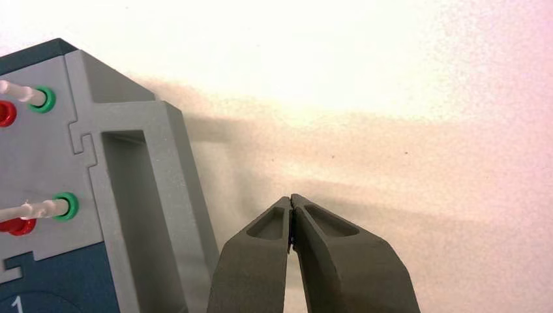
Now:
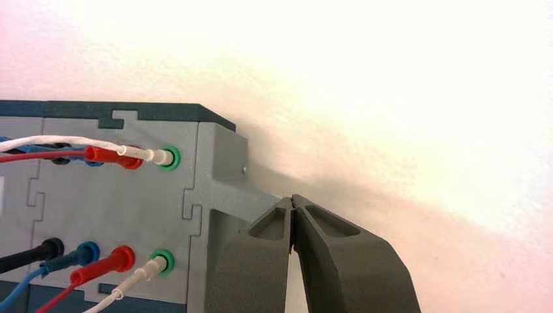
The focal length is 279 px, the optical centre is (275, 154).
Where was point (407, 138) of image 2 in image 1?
[169, 61]
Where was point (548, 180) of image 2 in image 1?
[290, 55]
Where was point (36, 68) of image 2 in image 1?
out of view
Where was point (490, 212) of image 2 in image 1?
[255, 98]
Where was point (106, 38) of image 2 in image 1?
out of view
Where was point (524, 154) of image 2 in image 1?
[266, 40]
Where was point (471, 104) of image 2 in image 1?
[212, 14]
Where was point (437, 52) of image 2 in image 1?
out of view
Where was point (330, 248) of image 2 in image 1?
on the gripper
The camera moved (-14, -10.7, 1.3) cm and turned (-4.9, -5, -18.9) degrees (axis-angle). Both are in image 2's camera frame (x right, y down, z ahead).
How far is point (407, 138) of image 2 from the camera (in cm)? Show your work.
Same point in image 1: (169, 61)
Lens distortion: small
Corrected for the turn = (169, 61) rotated by (4.9, 5, 18.9) degrees = (232, 10)
Disparity in x = 232 − 407 = -175 px
Pixels from centre = 232 − 275 = -43 px
Depth = (focal length × move right − pixels from centre × move ahead) / disparity = (279 × (-14) − (-43) × 1.3) / (-175) = (-3906 − (-55.9)) / (-175) = -3850.1 / (-175) = 22.0 cm
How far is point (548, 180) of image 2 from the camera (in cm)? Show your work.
Same point in image 1: (290, 55)
Lens distortion: small
Corrected for the turn = (290, 55) rotated by (4.9, 5, 18.9) degrees = (352, 41)
Disparity in x = 352 − 548 = -196 px
Pixels from centre = 352 − 275 = 77 px
Depth = (focal length × move right − pixels from centre × move ahead) / disparity = (279 × (-14) − 77 × 1.3) / (-196) = (-3906 − 100.1) / (-196) = -4006.1 / (-196) = 20.4 cm
